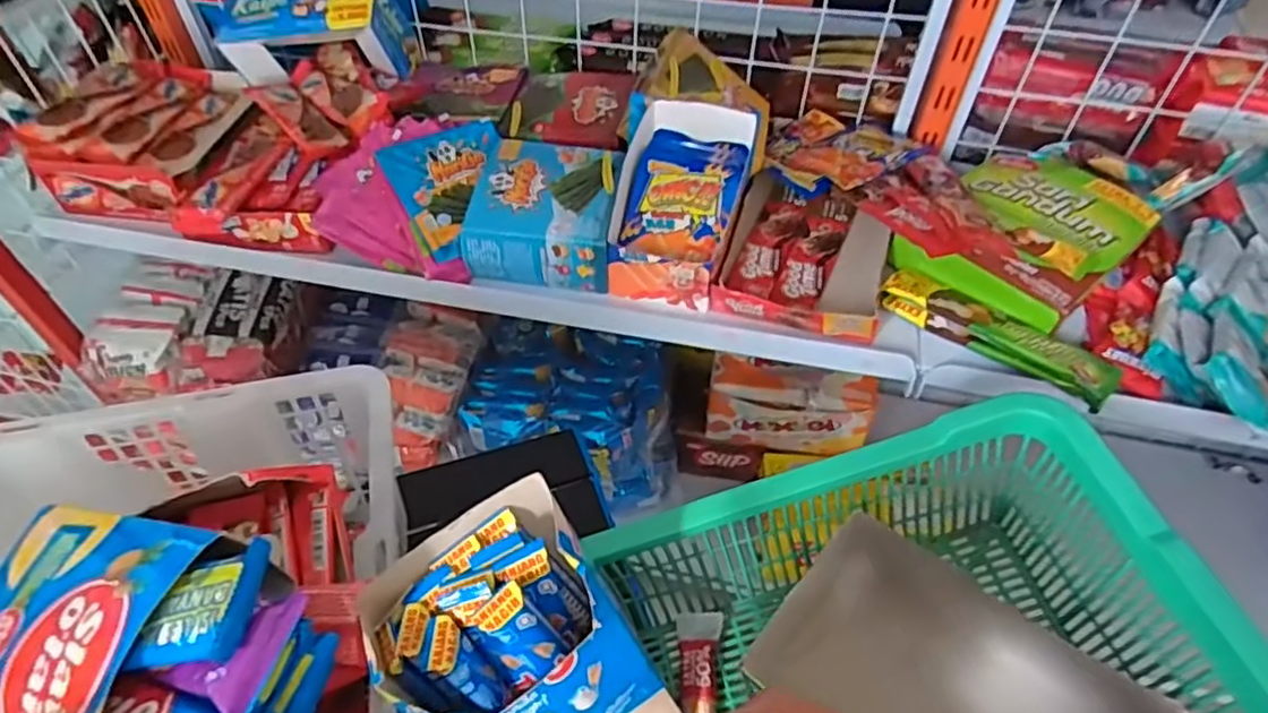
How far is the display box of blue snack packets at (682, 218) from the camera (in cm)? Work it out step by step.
Edge pixels: (700, 102), (660, 302)
Physical size ≈ 18.7 cm
Size in the image = sqrt((700 - 660)^2 + (302 - 102)^2) = 204 px
Focal length ≈ 720 px
Depth = focal length * physical size / size in the image = 720 * 18.7 / 204 = 66.0 cm
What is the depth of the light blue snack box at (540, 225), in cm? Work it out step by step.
Edge pixels: (468, 205), (610, 223)
Physical size ≈ 13.3 cm
Size in the image = sqrt((610 - 468)^2 + (223 - 205)^2) = 143 px
Depth = focal length * physical size / size in the image = 720 * 13.3 / 143 = 67.0 cm
